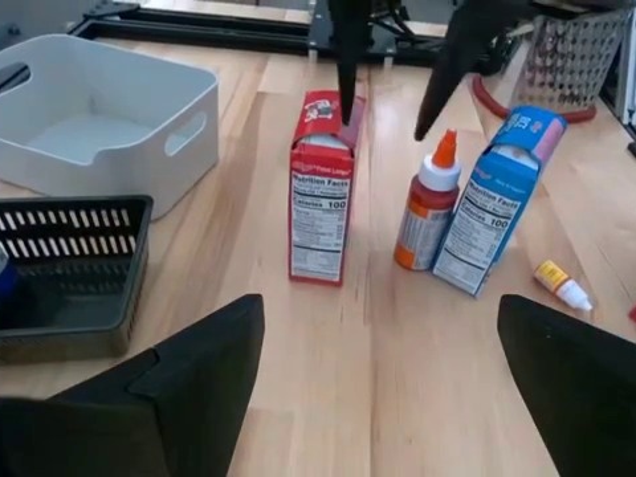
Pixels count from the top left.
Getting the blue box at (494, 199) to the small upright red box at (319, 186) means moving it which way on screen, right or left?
left
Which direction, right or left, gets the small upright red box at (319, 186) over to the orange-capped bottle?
right
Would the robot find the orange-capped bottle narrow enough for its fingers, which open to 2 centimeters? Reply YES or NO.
NO
